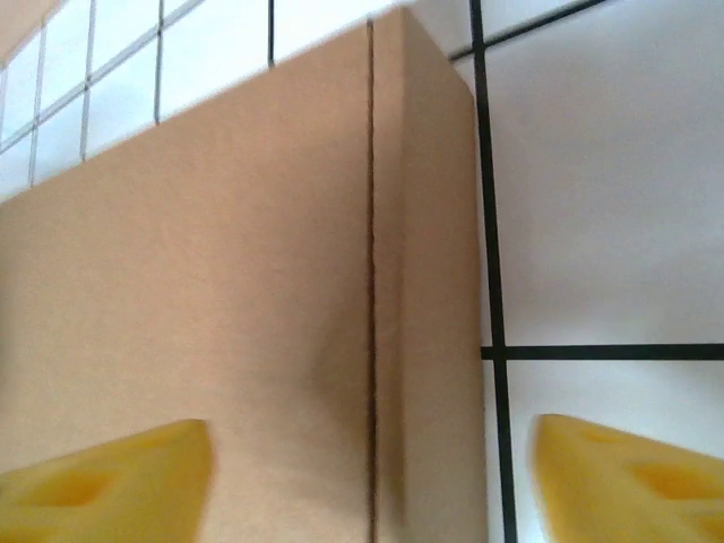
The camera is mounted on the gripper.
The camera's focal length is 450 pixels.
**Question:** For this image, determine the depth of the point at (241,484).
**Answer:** The camera is 118mm from the point at (241,484).

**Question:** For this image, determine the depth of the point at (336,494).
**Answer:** The camera is 100mm from the point at (336,494).

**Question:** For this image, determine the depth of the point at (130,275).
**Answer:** The camera is 162mm from the point at (130,275).

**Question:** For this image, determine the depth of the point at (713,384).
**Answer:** The camera is 104mm from the point at (713,384).

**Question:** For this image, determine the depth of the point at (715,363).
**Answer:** The camera is 104mm from the point at (715,363).

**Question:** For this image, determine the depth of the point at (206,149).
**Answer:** The camera is 141mm from the point at (206,149).

